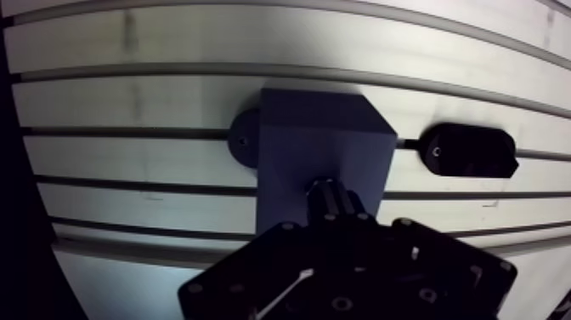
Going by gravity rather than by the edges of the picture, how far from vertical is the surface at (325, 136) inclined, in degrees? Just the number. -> 82
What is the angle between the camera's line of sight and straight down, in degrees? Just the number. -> 29
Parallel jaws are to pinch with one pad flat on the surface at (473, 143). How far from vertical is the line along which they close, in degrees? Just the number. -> 64
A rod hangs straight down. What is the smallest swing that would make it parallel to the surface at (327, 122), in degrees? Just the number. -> 1
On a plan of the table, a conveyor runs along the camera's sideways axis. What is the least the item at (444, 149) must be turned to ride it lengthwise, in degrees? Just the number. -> 10
